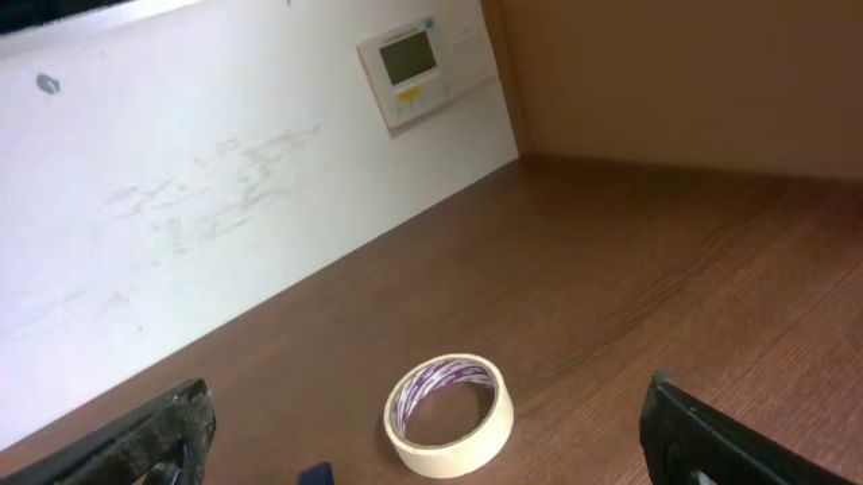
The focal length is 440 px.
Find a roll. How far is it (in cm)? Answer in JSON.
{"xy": [451, 460], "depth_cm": 27.3}
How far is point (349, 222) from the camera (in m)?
0.657
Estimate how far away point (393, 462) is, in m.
0.307
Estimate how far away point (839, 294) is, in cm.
30.3
